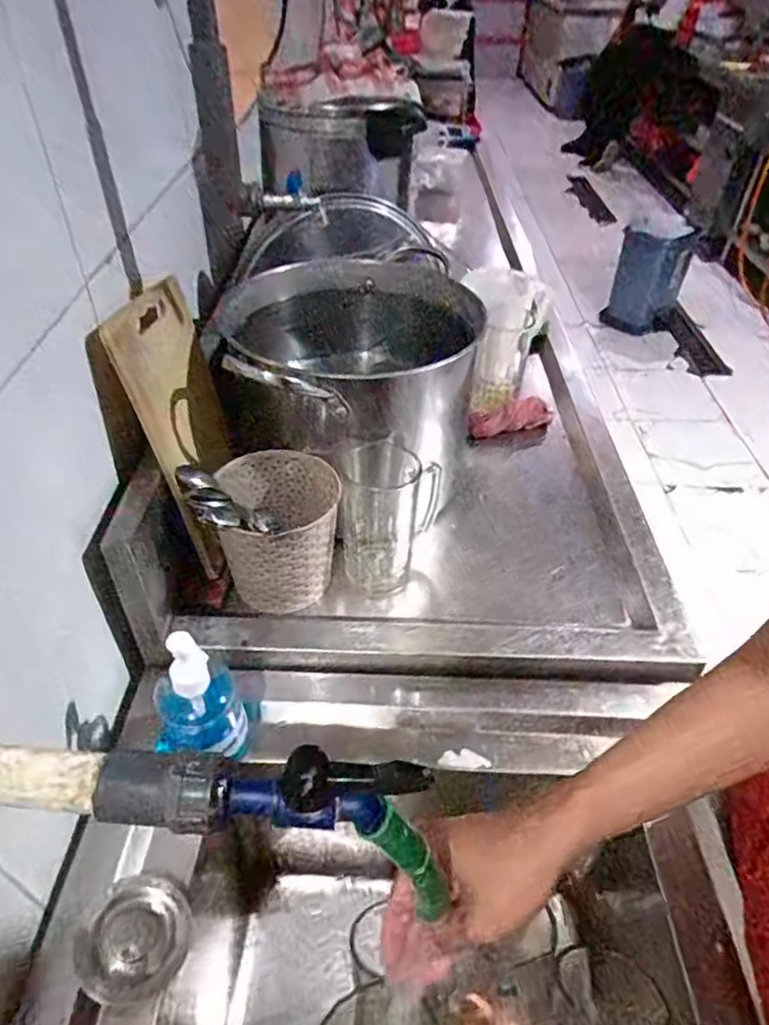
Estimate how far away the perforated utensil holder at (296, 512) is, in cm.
73.0
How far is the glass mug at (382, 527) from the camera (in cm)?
73.7
